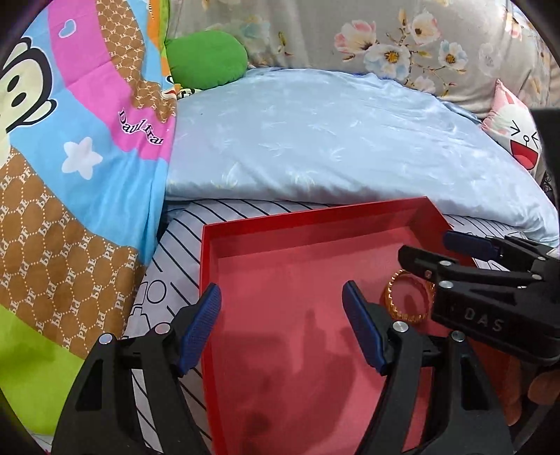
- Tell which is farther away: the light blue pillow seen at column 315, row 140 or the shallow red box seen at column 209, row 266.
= light blue pillow
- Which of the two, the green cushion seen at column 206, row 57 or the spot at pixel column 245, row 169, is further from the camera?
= green cushion seen at column 206, row 57
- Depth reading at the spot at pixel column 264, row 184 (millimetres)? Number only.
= 237
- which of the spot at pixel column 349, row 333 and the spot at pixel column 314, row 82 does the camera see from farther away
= spot at pixel column 314, row 82
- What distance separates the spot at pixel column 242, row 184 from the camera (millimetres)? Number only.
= 239
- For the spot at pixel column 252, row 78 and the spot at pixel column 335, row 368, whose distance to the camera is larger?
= spot at pixel column 252, row 78
